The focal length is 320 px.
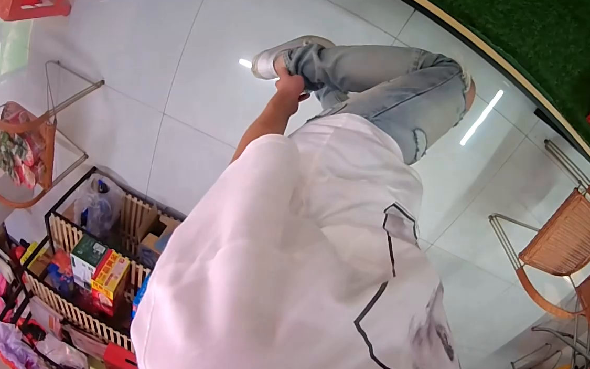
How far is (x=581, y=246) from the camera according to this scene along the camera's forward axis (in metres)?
1.028

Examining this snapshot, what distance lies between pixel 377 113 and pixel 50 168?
1550 mm

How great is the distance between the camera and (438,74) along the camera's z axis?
22.07 inches

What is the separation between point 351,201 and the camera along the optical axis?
40.0 centimetres

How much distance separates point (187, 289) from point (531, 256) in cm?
147.1

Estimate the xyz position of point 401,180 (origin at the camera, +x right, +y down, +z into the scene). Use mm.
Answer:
(159, -7, 467)

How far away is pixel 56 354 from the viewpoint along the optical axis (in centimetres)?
147.4

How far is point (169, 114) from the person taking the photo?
57.85 inches

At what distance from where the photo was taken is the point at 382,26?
1.113 m

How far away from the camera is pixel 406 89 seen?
1.736 ft

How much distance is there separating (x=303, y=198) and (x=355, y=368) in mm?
251

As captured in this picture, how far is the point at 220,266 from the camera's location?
0.174 meters

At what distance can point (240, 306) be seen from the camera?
0.152 meters

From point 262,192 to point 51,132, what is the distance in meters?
1.430

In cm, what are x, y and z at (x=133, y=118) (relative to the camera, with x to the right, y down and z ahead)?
(-86.8, -35.5, 153.5)

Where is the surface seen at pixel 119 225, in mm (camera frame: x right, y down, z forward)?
(-1147, 247, 1850)
